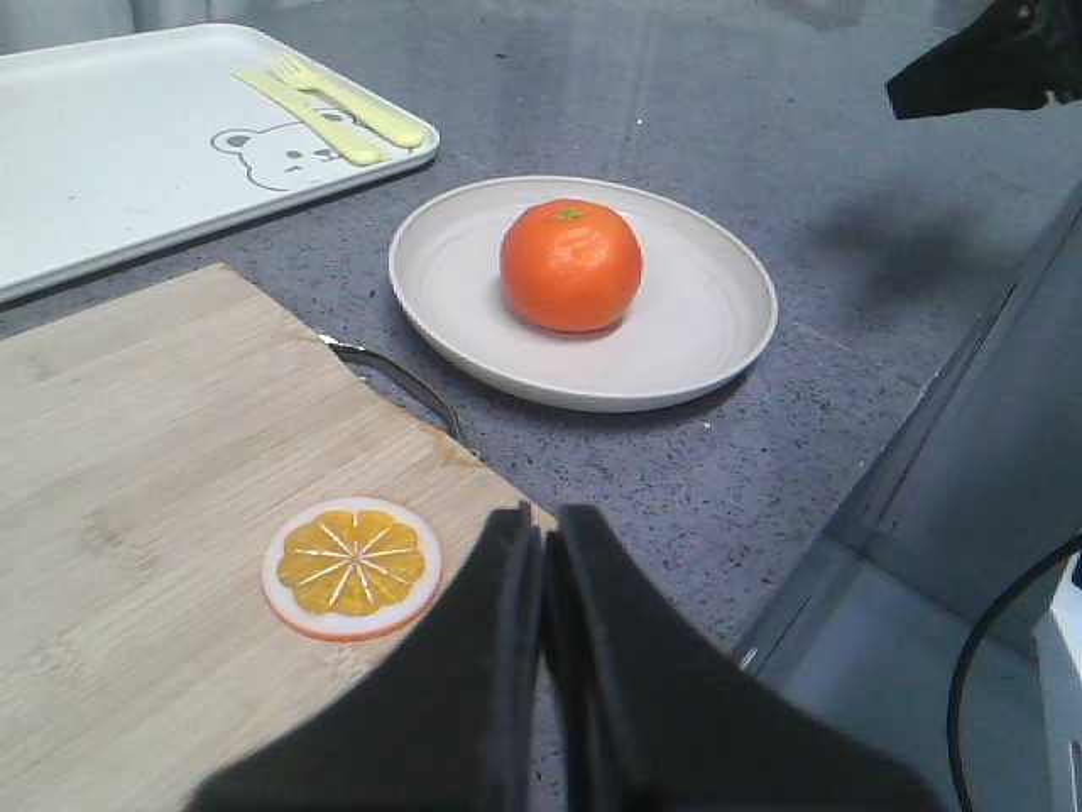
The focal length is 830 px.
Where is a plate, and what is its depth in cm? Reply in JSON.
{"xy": [710, 323], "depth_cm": 43.8}
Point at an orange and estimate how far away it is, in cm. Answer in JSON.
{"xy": [572, 264], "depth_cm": 38.8}
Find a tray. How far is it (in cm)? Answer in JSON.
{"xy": [120, 153], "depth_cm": 50.6}
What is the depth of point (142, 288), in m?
0.409
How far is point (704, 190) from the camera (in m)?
0.568
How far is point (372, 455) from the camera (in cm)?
31.8
